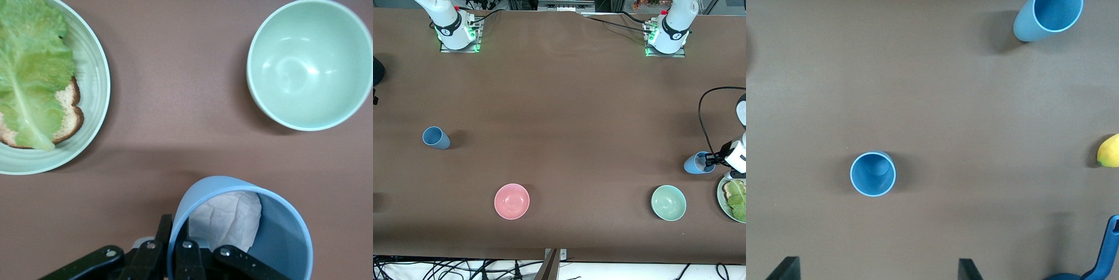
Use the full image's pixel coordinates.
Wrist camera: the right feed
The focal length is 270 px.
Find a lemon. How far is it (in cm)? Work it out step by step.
Position in the image: (1109, 150)
Opposite edges: (1108, 138), (1108, 166)
Span in the image = 166 - 138 = 28 px
Real span ≈ 5.7 cm
Depth = focal length · real span / span in the image = 270 · 5.7 / 28 = 55.0 cm
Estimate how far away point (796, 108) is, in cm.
54.5
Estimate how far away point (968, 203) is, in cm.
58.5
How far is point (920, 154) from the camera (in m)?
0.564
